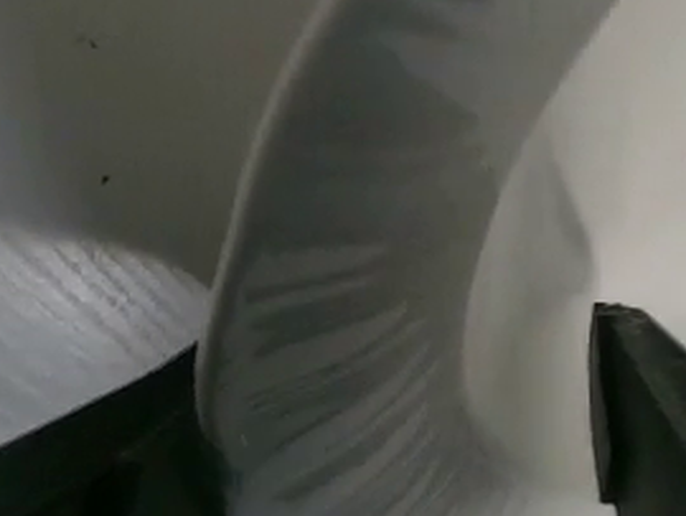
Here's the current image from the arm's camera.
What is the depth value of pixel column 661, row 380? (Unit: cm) 10.6 cm
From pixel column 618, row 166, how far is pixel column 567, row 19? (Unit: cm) 5.0 cm
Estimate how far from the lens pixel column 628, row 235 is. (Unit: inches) 5.7 in
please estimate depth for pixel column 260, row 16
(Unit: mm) 113 mm
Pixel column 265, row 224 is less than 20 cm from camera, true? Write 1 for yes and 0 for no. 1
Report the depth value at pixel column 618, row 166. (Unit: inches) 5.3 in
